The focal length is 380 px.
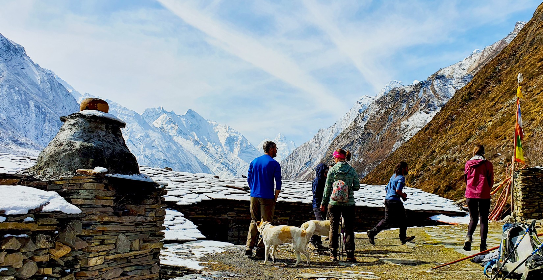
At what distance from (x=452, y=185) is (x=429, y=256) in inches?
785

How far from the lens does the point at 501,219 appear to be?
1448 cm

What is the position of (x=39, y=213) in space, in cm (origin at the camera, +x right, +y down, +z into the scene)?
(-270, 86, 439)

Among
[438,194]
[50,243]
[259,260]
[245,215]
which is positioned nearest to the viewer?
[50,243]

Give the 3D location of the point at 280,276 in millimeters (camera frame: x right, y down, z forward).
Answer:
(138, 2012, 5543)

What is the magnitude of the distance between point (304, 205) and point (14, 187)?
10.4 meters

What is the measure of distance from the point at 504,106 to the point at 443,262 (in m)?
27.5

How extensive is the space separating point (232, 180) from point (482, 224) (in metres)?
11.0

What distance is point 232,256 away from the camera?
7.52 metres

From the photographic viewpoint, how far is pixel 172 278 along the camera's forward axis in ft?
18.8

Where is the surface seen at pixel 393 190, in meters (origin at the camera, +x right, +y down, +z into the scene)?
(2.66, 1.11, 8.24)

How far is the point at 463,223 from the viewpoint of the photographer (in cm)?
1372

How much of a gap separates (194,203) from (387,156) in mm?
65063

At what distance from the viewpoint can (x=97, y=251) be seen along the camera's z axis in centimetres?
500

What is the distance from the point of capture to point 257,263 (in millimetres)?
6672

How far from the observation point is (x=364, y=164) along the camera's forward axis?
260 ft

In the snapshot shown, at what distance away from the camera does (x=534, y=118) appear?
70.2 feet

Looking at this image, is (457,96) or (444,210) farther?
(457,96)

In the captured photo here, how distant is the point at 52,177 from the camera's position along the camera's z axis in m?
5.21

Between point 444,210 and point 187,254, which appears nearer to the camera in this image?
point 187,254

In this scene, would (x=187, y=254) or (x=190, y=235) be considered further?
(x=190, y=235)

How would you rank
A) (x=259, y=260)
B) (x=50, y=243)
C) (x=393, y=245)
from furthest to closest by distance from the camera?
(x=393, y=245) > (x=259, y=260) > (x=50, y=243)

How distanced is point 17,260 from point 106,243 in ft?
3.82
